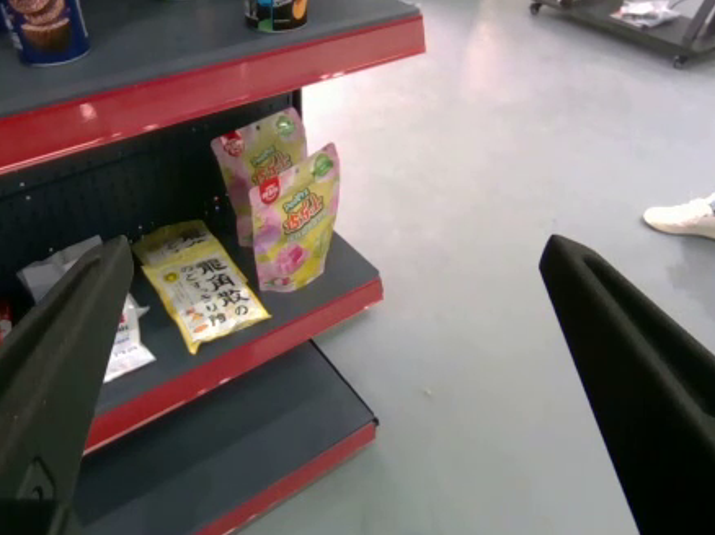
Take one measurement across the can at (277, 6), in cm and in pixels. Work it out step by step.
Real size ≈ 5.8 cm
Endpoints: (245, 6), (307, 6)
Apparent size = 307 − 245 = 62 px
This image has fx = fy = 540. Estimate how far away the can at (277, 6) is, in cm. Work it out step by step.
Distance from the camera = focal length × real size / apparent size = 540 × 5.8 / 62 = 50.5 cm
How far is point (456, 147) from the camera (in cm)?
204.9
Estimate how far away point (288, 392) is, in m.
1.184
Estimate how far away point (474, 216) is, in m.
1.753
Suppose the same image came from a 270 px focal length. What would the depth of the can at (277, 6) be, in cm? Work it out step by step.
Distance from the camera = focal length × real size / apparent size = 270 × 5.8 / 62 = 25.3 cm
